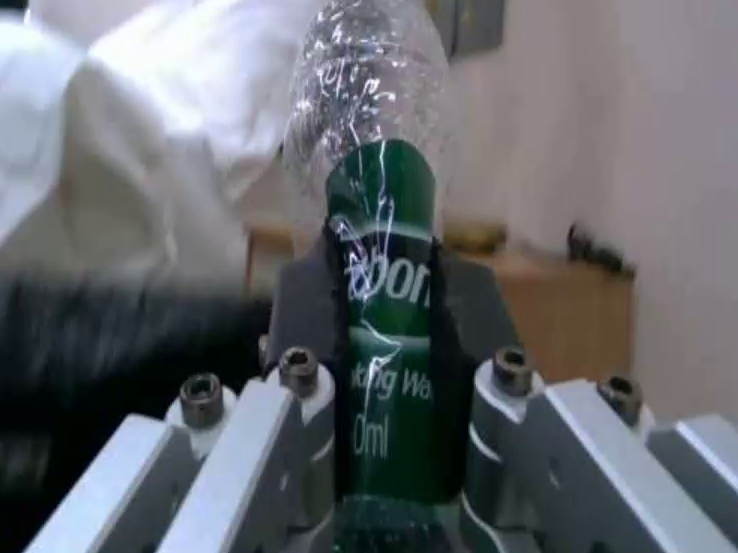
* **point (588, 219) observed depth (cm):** 70
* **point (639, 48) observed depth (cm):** 65
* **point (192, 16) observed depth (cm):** 85
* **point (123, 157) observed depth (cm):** 51
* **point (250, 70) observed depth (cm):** 77
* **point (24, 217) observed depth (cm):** 47
